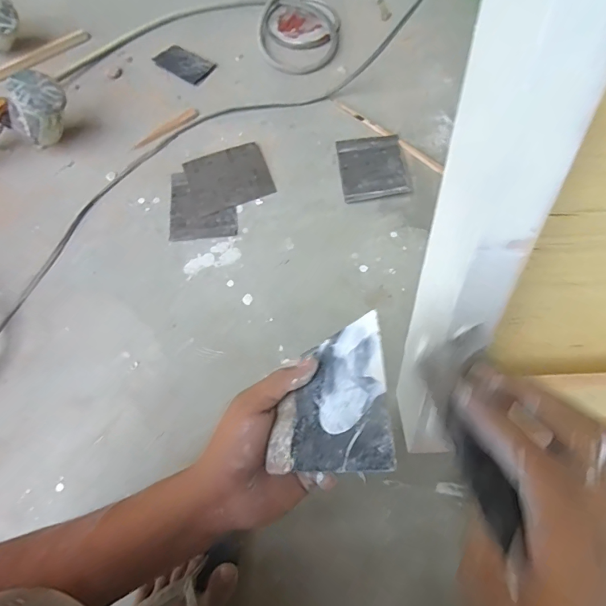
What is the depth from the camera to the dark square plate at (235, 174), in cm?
70.7
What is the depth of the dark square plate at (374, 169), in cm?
70.9
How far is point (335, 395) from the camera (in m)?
0.278
